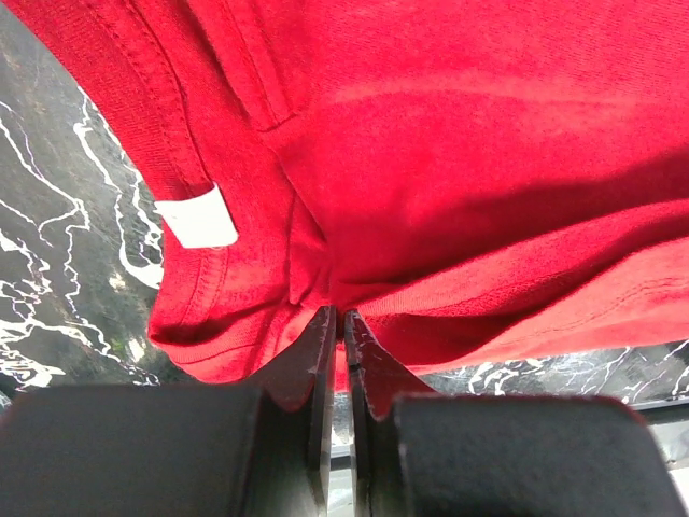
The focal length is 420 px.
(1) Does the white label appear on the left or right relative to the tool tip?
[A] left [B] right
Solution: A
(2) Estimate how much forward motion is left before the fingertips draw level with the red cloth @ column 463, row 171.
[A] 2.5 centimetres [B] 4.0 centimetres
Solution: B
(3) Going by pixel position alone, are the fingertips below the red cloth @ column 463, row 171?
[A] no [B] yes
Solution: B
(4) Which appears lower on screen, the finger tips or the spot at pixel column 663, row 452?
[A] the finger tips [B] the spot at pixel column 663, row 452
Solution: B
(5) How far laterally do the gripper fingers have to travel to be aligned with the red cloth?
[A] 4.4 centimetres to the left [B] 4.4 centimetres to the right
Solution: B
